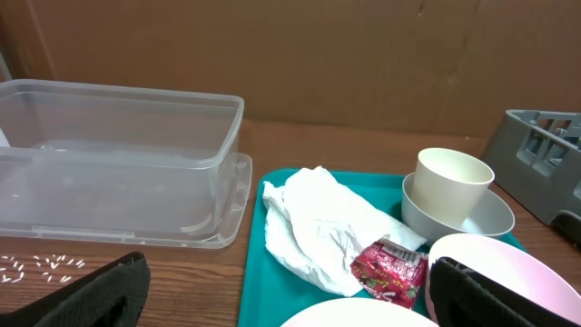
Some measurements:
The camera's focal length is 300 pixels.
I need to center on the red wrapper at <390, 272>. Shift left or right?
right
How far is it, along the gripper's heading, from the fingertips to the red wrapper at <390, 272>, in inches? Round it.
5 in
